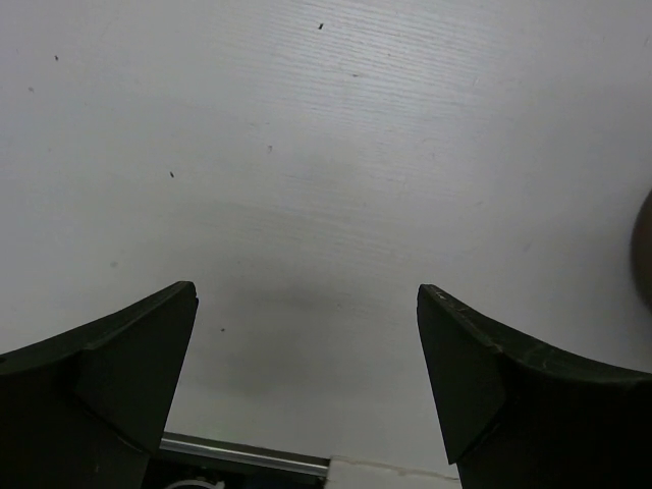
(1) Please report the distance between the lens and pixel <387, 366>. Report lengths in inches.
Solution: roughly 12.3in
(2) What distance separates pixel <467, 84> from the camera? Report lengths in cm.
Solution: roughly 26.7cm
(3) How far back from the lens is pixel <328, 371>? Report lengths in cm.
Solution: roughly 31.3cm
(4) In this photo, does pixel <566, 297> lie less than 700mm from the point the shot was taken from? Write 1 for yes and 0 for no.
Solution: 1
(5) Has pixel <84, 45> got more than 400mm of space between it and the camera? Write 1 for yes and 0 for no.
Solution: 0
